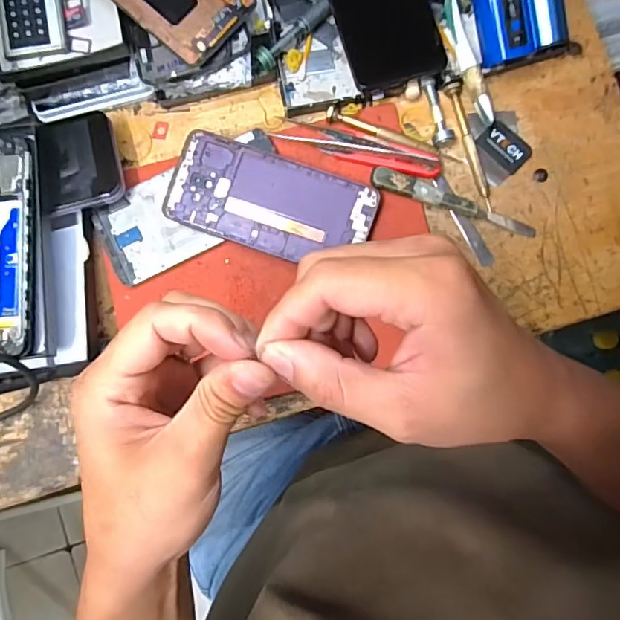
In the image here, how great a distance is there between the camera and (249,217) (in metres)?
0.40

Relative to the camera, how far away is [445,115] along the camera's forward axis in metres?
0.41

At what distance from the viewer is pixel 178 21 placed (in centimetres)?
36.8

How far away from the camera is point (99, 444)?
0.21 meters

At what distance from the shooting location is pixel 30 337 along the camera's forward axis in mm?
359

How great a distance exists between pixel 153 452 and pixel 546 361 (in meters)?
0.17

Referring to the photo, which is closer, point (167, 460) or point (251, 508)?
point (167, 460)

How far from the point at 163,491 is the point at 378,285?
123 millimetres

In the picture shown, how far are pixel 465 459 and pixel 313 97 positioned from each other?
319 mm

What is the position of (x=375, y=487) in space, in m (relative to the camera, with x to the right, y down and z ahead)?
(0.051, 0.139, 0.402)

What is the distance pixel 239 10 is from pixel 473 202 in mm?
223

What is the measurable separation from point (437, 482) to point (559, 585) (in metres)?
0.13

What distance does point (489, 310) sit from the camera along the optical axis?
0.19 meters

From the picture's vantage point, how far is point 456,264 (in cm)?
18.9

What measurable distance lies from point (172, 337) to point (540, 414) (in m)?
0.15

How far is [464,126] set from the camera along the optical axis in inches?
15.97

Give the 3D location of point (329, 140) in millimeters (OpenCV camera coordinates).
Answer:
(16, -134, 406)

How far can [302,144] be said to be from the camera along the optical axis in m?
0.41

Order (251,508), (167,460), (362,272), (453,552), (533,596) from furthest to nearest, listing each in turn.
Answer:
(251,508) > (453,552) > (533,596) > (167,460) > (362,272)

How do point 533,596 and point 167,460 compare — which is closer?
point 167,460

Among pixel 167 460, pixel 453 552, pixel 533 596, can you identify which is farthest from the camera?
pixel 453 552

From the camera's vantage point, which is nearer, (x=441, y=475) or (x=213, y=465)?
(x=213, y=465)

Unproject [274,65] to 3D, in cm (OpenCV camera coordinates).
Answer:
(-2.7, -18.9, 39.6)
